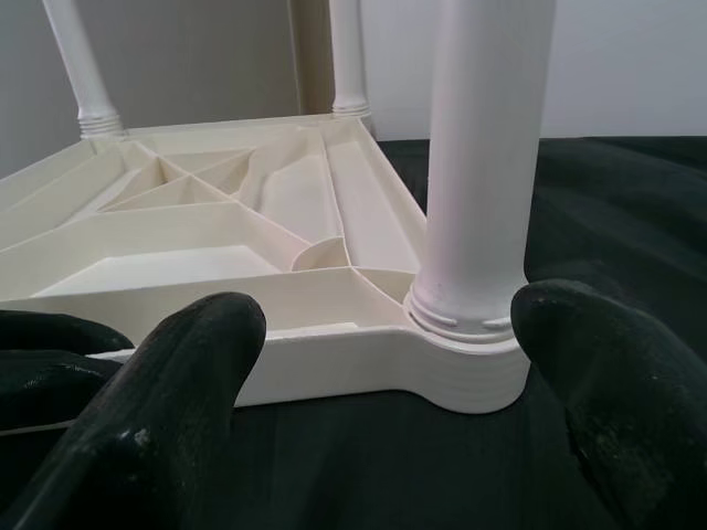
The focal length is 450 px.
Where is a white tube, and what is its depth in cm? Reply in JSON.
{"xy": [494, 41], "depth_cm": 11.2}
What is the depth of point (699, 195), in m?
0.28
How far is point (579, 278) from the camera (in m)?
0.21
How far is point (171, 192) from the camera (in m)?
0.31
